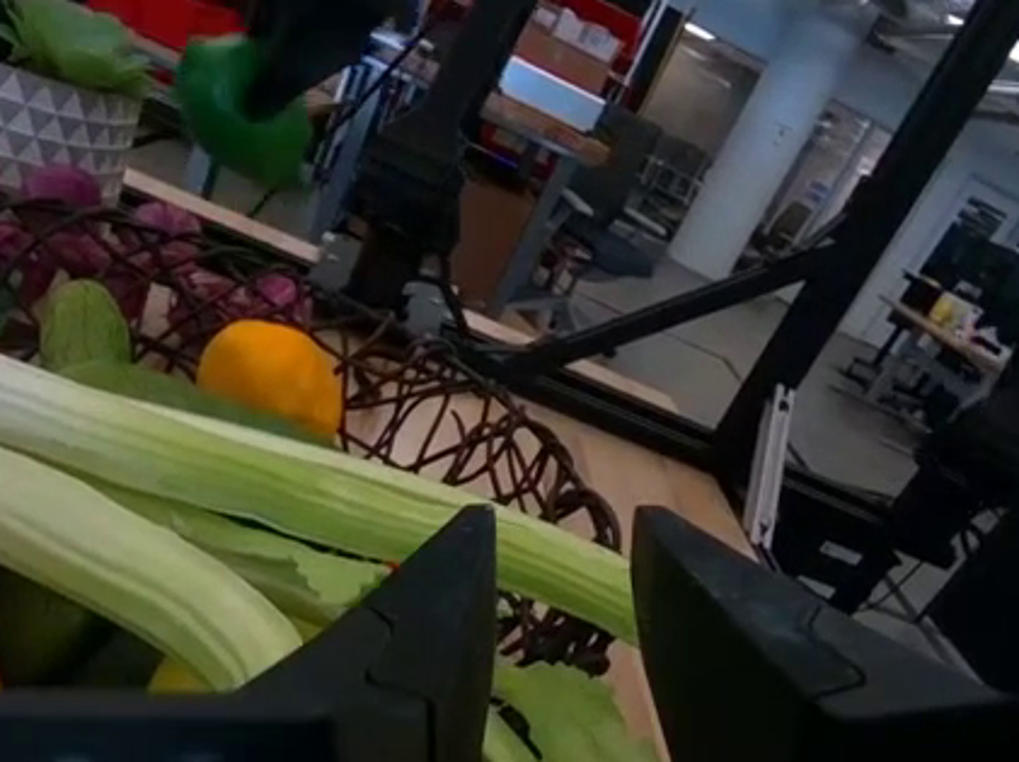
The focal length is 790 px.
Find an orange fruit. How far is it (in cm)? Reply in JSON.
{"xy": [267, 368], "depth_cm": 33.6}
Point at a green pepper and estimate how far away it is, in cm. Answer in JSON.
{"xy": [250, 146], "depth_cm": 42.3}
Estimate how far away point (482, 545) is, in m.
0.091
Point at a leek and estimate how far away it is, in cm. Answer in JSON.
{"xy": [332, 499], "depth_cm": 18.4}
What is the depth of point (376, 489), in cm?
18.8
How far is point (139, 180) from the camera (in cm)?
74.7
